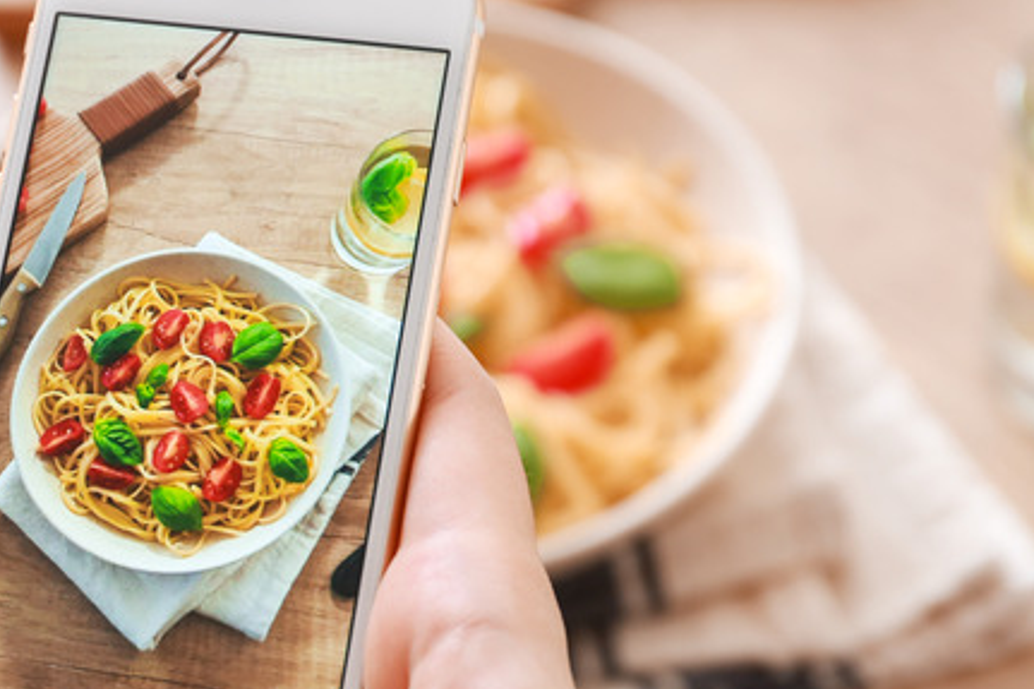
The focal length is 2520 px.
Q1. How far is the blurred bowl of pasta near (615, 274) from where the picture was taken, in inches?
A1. around 34.2in

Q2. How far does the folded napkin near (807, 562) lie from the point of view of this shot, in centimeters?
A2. around 82.0cm

